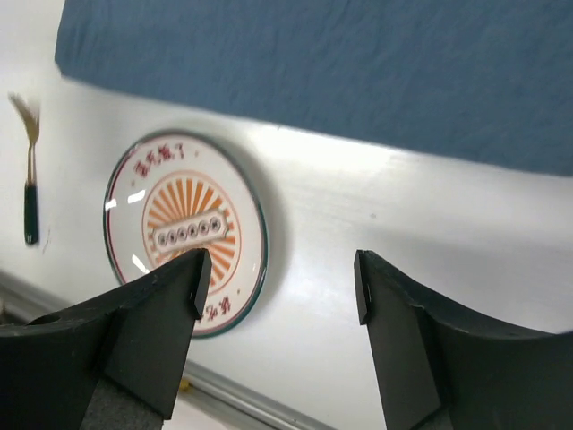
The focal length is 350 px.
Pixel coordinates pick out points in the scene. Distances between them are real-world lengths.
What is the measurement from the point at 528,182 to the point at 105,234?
386 millimetres

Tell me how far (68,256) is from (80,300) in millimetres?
58

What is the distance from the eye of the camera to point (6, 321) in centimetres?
52.0

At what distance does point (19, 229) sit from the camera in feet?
1.575

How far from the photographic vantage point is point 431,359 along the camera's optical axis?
0.234 feet

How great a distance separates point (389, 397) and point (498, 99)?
0.201 metres

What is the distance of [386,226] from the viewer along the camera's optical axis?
26.9cm

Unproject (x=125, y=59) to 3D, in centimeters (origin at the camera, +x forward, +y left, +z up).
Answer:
(34.8, 16.9, 15.3)

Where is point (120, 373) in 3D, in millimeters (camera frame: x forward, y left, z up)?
(81, 40, -37)

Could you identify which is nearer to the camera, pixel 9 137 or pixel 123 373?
pixel 123 373

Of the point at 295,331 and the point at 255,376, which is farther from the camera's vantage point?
the point at 255,376

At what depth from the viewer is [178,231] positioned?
35.3 cm

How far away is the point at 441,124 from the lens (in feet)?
0.782

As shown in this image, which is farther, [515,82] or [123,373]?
[515,82]

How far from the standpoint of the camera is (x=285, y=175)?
0.300m

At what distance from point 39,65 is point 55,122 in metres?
0.069

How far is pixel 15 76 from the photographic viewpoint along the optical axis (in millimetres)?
438
